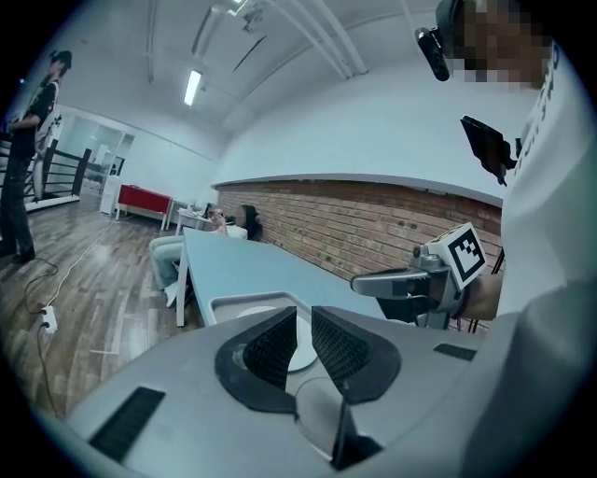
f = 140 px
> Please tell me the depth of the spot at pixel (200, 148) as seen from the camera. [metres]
2.978
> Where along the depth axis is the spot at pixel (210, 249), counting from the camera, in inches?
23.3
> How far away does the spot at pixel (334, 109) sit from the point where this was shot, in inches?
42.1
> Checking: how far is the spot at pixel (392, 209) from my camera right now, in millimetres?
786
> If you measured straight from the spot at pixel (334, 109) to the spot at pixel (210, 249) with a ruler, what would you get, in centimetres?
157.5
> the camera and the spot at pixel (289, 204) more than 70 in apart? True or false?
false
